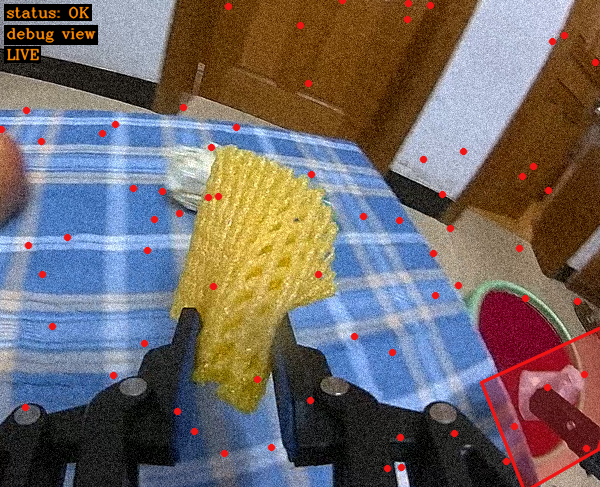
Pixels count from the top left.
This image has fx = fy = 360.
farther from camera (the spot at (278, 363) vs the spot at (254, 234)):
spot at (254, 234)
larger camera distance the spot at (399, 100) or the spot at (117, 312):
spot at (399, 100)
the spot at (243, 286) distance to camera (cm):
11.5
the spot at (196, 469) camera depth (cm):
14.8
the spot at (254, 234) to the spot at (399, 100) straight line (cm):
130.9
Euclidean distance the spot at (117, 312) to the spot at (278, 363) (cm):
13.5
